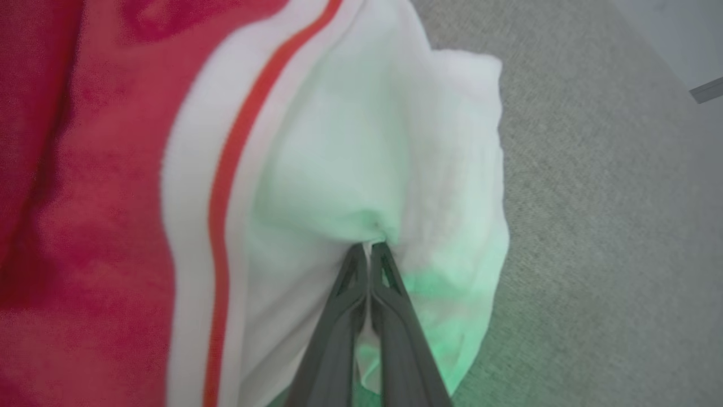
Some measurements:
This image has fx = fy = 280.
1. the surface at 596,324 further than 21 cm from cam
Nope
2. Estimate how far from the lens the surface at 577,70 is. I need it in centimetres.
12.5 cm
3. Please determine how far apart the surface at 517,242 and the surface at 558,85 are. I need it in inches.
2.9 in
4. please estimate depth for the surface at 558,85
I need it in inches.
4.7 in
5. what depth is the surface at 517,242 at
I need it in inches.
4.2 in
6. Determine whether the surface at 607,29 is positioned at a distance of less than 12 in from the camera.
Yep
